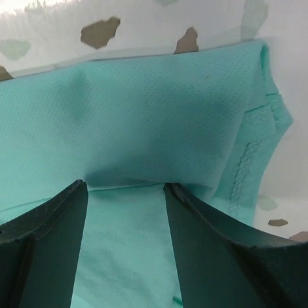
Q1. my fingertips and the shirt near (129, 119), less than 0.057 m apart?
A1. Yes.

